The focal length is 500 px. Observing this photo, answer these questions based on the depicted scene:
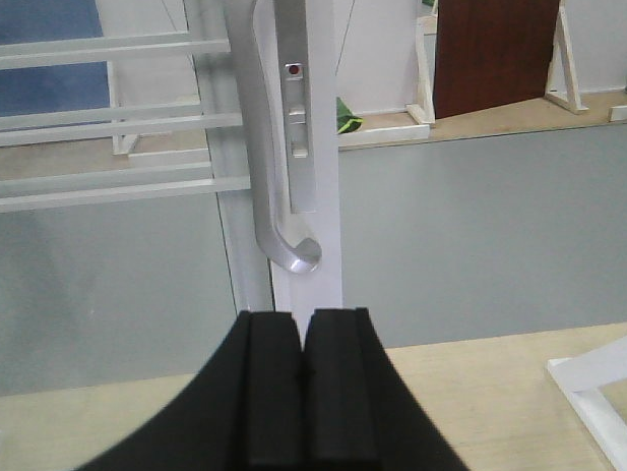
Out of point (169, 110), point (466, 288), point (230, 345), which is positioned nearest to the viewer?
point (230, 345)

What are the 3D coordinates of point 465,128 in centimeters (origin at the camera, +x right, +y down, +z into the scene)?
(87.2, -61.1, 286.6)

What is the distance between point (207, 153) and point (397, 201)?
5.938 feet

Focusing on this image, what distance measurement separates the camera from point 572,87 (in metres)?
2.917

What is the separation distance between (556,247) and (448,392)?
0.859m

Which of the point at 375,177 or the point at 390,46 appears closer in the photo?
the point at 375,177

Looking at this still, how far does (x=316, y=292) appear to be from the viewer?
0.550m

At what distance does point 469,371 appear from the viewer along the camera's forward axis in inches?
52.53

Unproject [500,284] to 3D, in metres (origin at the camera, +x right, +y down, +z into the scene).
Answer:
(0.621, 0.161, 1.690)

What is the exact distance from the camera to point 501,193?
2.214 m

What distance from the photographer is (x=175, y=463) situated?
6.8cm

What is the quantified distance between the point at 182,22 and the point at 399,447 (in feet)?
1.376

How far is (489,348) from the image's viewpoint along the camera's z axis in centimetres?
140.1

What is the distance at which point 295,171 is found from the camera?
47.2 cm

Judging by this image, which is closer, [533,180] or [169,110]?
[169,110]

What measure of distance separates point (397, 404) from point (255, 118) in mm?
334

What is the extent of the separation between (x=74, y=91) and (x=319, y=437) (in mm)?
459

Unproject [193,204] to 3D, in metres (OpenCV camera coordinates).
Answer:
(-0.121, -0.031, 0.502)

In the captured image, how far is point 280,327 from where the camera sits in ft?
0.350

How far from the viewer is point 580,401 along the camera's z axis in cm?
120.0

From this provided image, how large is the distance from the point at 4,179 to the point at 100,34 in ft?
0.558

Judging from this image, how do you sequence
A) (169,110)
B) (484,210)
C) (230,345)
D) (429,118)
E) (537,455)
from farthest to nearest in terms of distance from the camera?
1. (429,118)
2. (484,210)
3. (537,455)
4. (169,110)
5. (230,345)

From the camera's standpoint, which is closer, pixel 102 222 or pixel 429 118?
pixel 102 222
